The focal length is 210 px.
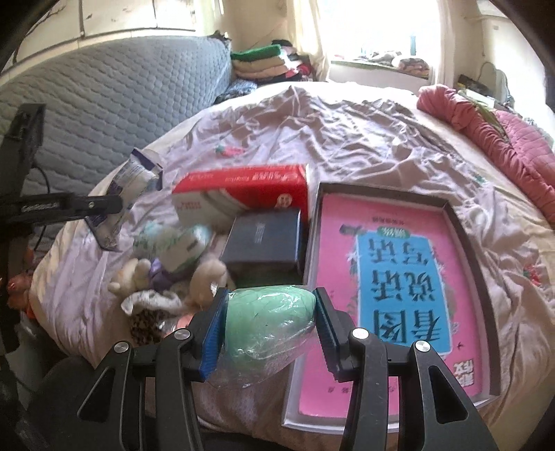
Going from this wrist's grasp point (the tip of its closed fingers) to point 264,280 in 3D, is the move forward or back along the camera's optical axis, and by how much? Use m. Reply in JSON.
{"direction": "forward", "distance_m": 0.078}

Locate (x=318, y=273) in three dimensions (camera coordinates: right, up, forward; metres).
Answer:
(0.050, -0.040, 0.232)

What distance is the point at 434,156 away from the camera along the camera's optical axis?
411 mm

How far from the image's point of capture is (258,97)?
40.00 inches

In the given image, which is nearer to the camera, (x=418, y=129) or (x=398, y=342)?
(x=398, y=342)

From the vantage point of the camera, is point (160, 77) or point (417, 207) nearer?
point (417, 207)

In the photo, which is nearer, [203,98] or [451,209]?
[451,209]

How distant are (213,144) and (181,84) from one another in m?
0.71

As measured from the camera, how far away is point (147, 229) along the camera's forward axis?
0.28m

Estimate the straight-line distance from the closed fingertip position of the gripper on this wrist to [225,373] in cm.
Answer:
5.8

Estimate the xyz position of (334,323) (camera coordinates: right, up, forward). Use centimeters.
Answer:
(2.5, -3.6, 8.2)

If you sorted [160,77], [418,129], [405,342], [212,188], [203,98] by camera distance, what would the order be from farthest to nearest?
[203,98] → [160,77] → [418,129] → [212,188] → [405,342]

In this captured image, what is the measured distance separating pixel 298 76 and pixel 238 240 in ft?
6.31

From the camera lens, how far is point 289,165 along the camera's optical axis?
0.27 m

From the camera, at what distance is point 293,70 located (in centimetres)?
143.6

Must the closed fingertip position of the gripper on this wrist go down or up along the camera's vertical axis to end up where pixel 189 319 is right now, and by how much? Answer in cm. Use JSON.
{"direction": "down", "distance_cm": 3.4}

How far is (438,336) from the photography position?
0.16 meters

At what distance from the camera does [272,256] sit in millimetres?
192

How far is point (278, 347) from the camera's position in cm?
8.6

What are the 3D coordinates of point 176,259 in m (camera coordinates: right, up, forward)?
(-0.098, -0.022, 0.200)

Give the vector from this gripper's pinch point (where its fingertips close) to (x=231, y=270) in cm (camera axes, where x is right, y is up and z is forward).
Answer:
(-4.2, 0.5, 7.4)

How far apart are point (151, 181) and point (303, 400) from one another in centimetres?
25.3

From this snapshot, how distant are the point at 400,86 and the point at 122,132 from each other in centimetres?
306.5

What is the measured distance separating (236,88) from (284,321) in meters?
1.59

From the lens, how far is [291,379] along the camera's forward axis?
5.59 inches

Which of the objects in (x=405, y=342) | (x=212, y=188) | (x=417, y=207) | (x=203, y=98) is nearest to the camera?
(x=405, y=342)

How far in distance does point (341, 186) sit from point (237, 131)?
1.307 feet
